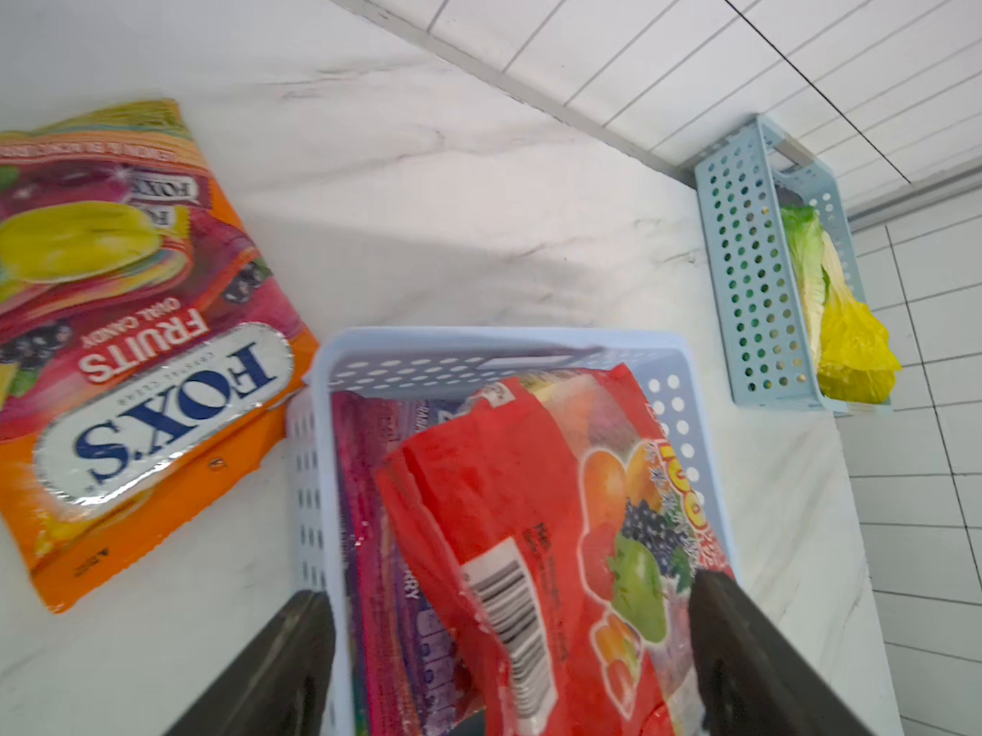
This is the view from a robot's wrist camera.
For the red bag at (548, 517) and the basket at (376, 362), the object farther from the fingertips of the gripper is the basket.
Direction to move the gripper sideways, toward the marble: left.
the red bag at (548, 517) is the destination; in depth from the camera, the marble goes closer
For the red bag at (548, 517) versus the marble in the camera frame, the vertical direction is down.
